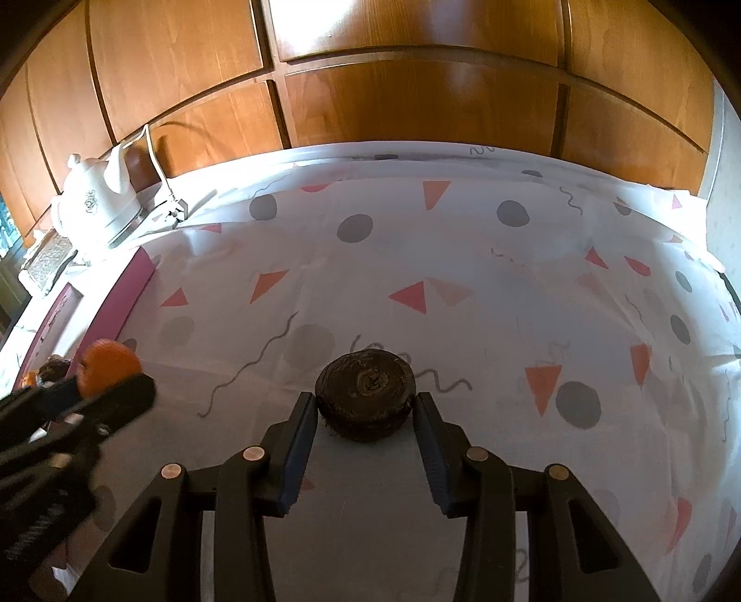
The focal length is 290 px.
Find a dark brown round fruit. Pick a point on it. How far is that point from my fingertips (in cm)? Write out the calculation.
Where the fingertips would meet: at (366, 402), depth ≈ 12.9 cm
Dark brown round fruit: at (365, 395), depth ≈ 11.6 cm
Ahead = object depth - fingertip depth = 11.6 - 12.9 = -1.3 cm
Right of the fingertips ≈ -0.1 cm
Down from the fingertips ≈ -0.7 cm
Distance = sqrt(ahead^2 + right^2 + down^2) = sqrt((-1.3)^2 + (-0.1)^2 + (-0.7)^2) = 1.5 cm
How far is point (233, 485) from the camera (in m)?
0.061
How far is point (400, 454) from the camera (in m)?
0.117
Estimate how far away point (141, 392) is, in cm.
9.7
